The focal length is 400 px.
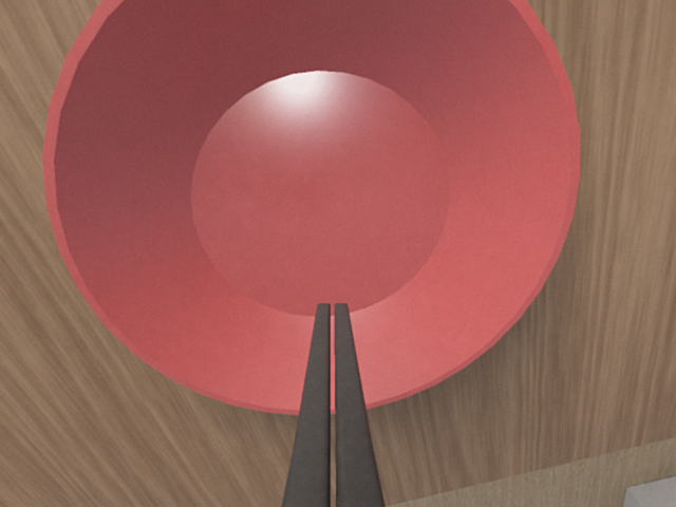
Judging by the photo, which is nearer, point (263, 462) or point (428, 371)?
point (428, 371)

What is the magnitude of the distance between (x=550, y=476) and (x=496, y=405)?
1.459 meters

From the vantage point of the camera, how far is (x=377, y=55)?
0.127 m

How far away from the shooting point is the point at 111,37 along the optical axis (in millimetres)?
105

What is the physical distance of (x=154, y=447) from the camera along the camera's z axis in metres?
0.208

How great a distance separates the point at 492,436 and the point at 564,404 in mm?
44

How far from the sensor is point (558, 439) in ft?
0.787

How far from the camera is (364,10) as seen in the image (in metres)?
0.116

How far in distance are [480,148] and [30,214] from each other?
0.165 meters

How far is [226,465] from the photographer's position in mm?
220

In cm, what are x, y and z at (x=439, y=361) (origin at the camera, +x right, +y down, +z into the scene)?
(4.4, 4.6, 17.1)

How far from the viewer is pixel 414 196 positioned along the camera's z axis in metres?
0.154

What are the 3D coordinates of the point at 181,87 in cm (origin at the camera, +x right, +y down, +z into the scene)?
(-4.8, -5.1, 12.3)

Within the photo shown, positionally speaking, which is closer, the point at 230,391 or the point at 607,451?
the point at 230,391

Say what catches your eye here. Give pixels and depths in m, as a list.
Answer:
- plate [311, 184]: 0.148 m

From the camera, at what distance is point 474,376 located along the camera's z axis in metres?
0.208

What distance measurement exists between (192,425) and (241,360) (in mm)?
65

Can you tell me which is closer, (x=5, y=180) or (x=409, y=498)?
(x=5, y=180)
